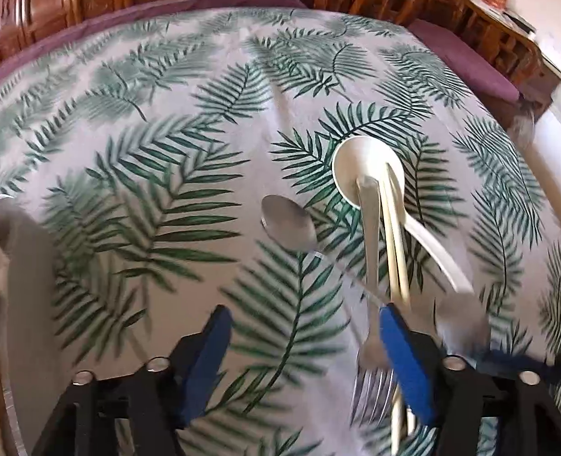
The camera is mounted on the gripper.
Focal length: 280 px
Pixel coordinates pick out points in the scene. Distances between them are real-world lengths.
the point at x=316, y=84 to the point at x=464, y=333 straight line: 27.4 cm
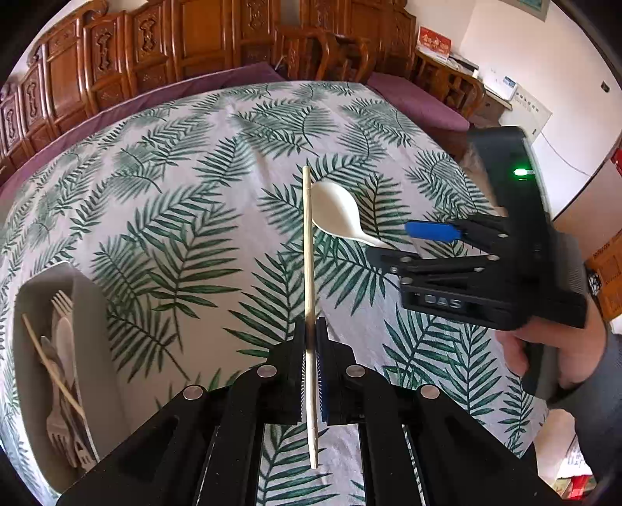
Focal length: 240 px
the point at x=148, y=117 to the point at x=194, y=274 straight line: 39.4 cm
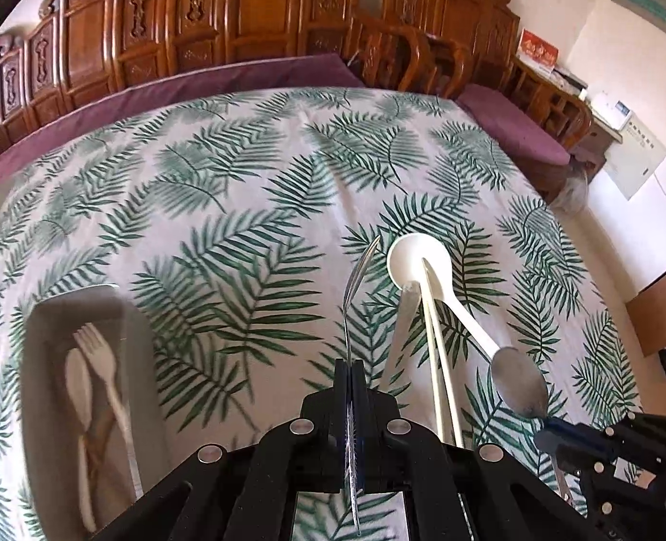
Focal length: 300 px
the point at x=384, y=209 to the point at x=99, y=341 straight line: 30.5 cm
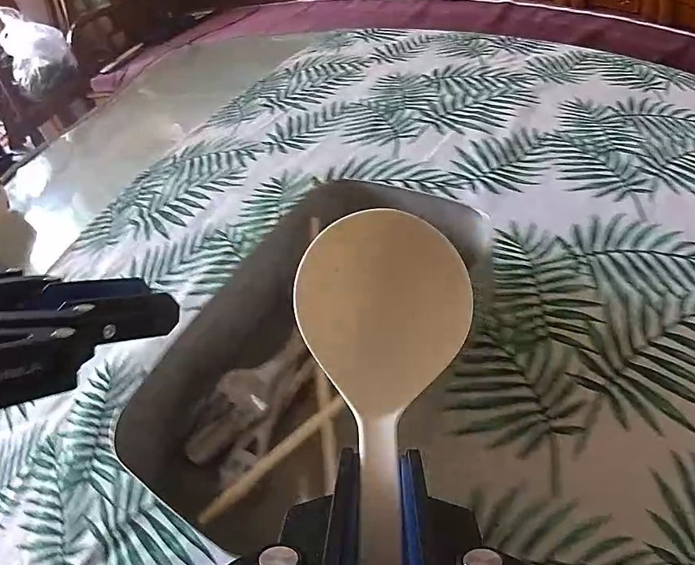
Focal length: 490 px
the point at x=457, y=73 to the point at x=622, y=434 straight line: 42.5 cm
